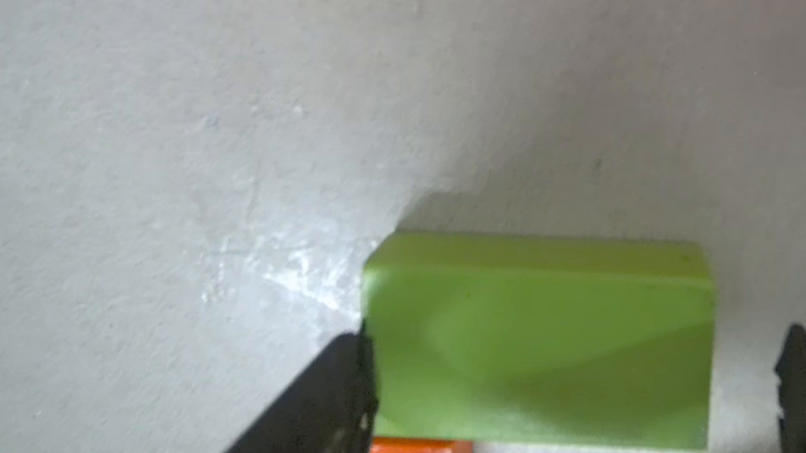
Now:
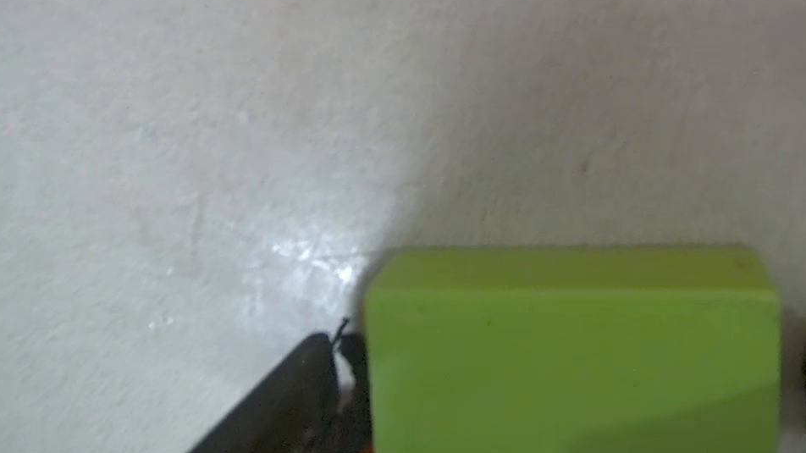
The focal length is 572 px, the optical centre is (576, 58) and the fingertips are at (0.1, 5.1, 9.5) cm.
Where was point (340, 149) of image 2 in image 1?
[384, 142]
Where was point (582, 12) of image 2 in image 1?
[600, 29]
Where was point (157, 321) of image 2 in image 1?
[210, 293]
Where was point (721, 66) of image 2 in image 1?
[719, 79]
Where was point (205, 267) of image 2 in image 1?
[256, 244]
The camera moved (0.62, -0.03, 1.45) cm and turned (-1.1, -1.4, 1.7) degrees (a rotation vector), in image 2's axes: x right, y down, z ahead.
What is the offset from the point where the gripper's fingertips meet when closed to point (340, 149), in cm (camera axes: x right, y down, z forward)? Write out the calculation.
Match in image 1: (384, 142)
Lens distortion: small
Without the rotation = (384, 142) rotated by (1.1, 1.4, -1.7) degrees = (402, 136)
Disparity in x = 402 − 340 = 62 px
Pixels from centre = 402 − 576 = -174 px
Depth = (focal length × move right − pixels from centre × move ahead) / disparity = (572 × 0.62 − (-174) × 1.45) / 62 = (354.64 − (-252.3)) / 62 = 606.94 / 62 = 9.8 cm
Right of the camera = (x − centre x) × depth / focal length = (340 − 576) × 9.8 / 572 = -4.0 cm
Down from the camera = (y − centre y) × depth / focal length = (149 − 58) × 9.8 / 572 = 1.6 cm
From the fingertips = (right, down, depth) − fingertips = (-4.0, 1.6, 9.8) − (0.1, 5.1, 9.5) = (-4.1, -3.5, 0.3) cm
Is that point where the fingertips would close? no
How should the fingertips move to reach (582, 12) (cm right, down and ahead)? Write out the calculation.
Match in image 1: (600, 29)
Lens distortion: small
Without the rotation = (600, 29) rotated by (1.1, 1.4, -1.7) degrees = (613, 17)
Disparity in x = 613 − 582 = 31 px
Pixels from centre = 613 − 576 = 37 px
Depth = (focal length × move right − pixels from centre × move ahead) / disparity = (572 × 0.62 − 37 × 1.45) / 31 = (354.64 − 53.65) / 31 = 300.99 / 31 = 9.7 cm
Right of the camera = (x − centre x) × depth / focal length = (582 − 576) × 9.7 / 572 = 0.1 cm
Down from the camera = (y − centre y) × depth / focal length = (12 − 58) × 9.7 / 572 = -0.8 cm
From the fingertips = (right, down, depth) − fingertips = (0.1, -0.8, 9.7) − (0.1, 5.1, 9.5) = (0.0, -5.9, 0.2) cm
Is that point where the fingertips would close? no
